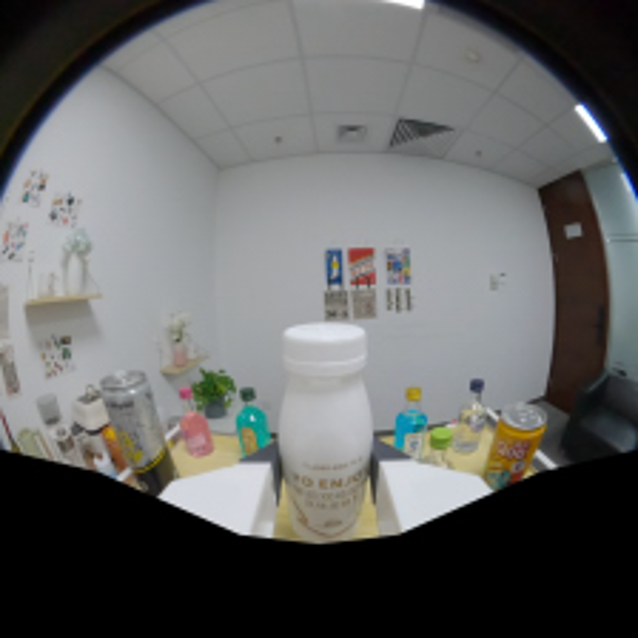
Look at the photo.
Question: What distance separates the spot at (254, 337) from the camera?
Answer: 6.7 feet.

Question: Roughly how much farther back than the spot at (186, 474) is the spot at (440, 280)?
Answer: 5.5 feet.

Question: Please tell me whether the spot at (420, 425) or the spot at (243, 337) is farther from the camera.
Answer: The spot at (243, 337).

Question: If I'm looking through this camera, how far away is the spot at (502, 414)?
Answer: 0.6 feet.

